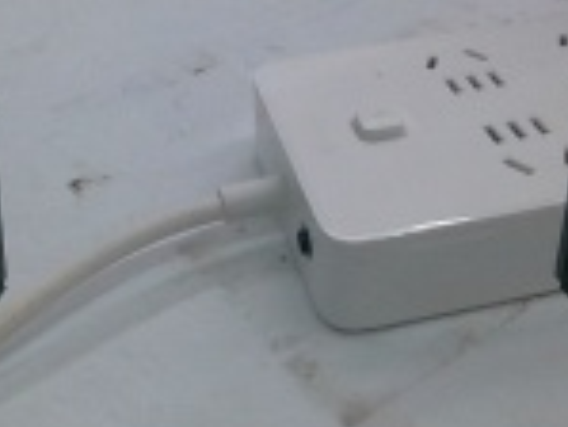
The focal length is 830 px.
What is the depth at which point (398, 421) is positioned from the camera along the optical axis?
18.9 cm

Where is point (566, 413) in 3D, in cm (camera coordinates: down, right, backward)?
(4.3, 6.1, -19.0)

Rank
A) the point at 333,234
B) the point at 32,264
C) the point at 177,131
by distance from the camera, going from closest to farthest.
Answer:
1. the point at 333,234
2. the point at 32,264
3. the point at 177,131

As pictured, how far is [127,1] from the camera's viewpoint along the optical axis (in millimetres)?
361

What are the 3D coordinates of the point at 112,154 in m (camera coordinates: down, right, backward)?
(-0.020, -0.058, -0.272)

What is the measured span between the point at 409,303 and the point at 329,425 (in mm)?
36

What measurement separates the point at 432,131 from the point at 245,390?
83mm

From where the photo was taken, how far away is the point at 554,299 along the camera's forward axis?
0.215m

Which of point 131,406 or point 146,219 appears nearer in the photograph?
point 131,406

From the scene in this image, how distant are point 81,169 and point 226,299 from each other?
0.078 meters

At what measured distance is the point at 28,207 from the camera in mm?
252

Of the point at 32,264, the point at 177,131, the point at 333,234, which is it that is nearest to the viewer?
the point at 333,234

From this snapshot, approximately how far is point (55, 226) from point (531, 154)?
13.6 centimetres

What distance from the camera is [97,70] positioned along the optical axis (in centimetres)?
31.5

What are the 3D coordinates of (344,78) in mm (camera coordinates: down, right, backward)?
(-40, 17, -244)

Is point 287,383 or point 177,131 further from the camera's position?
point 177,131

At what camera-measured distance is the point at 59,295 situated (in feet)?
0.682

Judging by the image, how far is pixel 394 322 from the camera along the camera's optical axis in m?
0.207

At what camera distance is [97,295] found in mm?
221

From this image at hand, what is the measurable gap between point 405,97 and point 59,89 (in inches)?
5.50

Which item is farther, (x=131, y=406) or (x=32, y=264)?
(x=32, y=264)

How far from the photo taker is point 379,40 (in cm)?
32.2

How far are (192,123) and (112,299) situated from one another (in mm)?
84
